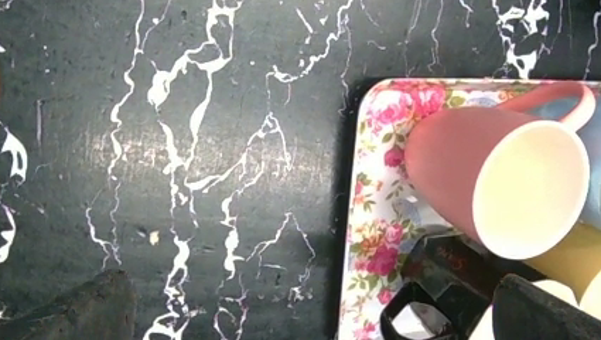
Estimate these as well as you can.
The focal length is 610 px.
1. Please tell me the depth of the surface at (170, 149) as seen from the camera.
About 0.378m
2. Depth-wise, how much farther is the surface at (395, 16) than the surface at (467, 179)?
About 0.062m
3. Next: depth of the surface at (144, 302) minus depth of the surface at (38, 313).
About 0.293m
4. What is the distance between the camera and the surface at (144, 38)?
About 0.355m
